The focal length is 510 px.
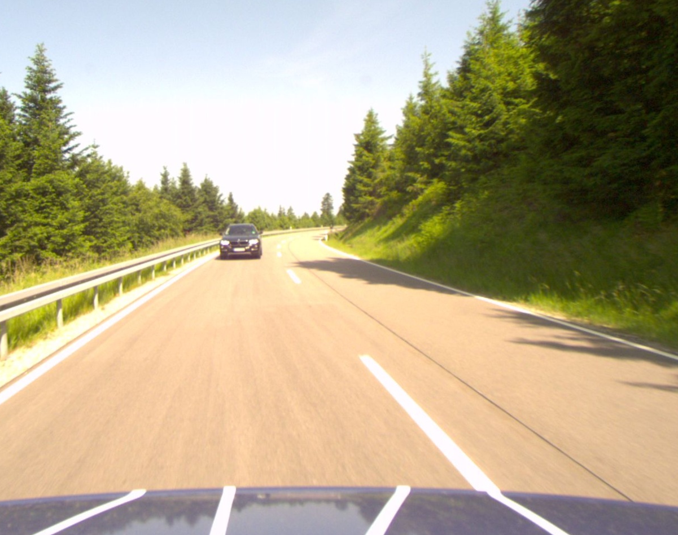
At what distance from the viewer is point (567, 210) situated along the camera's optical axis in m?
14.6

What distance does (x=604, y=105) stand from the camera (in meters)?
13.4

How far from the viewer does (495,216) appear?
19.9 meters

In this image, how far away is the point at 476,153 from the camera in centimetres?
2557

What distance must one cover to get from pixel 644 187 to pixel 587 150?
63.2 inches

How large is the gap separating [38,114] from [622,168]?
84.7ft

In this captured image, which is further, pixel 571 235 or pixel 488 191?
pixel 488 191

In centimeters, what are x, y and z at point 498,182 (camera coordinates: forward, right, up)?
(2253, 610, 353)

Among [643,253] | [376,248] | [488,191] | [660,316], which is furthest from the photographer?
[376,248]

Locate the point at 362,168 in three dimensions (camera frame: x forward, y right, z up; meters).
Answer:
(52.41, 1.67, 9.99)

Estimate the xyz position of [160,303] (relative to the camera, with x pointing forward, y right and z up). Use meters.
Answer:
(10.93, -4.05, -0.82)

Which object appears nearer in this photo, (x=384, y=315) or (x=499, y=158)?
(x=384, y=315)

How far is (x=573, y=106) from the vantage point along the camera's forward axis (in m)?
14.5

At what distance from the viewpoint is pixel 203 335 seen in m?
7.78

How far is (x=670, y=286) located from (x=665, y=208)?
3.55 meters

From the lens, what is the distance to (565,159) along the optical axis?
46.1 ft

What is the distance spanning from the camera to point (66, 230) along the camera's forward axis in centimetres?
2092

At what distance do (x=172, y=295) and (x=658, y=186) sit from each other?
37.6 feet

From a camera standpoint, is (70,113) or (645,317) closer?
(645,317)

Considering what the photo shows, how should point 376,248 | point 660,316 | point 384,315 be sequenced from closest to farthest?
1. point 384,315
2. point 660,316
3. point 376,248

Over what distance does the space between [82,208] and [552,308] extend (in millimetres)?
23168

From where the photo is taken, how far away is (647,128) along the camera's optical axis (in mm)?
12516

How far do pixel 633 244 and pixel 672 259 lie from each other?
148 cm
